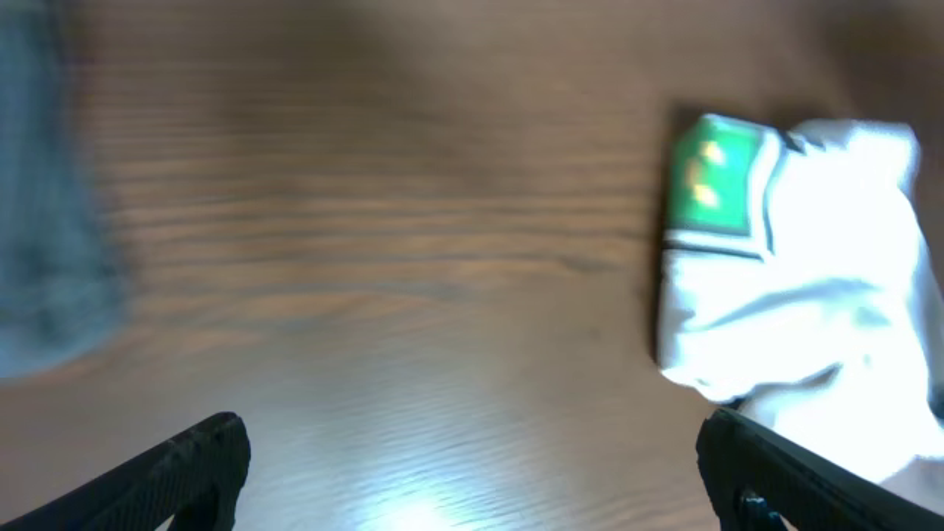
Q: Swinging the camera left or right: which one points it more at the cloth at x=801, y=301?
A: right
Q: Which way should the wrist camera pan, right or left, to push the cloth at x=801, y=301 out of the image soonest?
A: left
